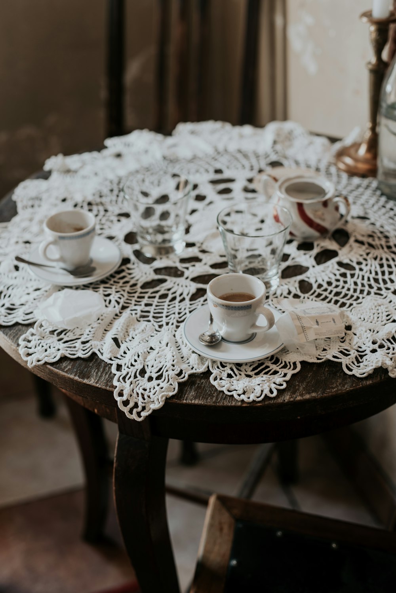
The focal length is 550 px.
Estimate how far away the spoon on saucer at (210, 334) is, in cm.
71.3
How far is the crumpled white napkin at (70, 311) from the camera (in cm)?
77.6
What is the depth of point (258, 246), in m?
0.846
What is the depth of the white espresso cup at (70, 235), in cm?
85.8
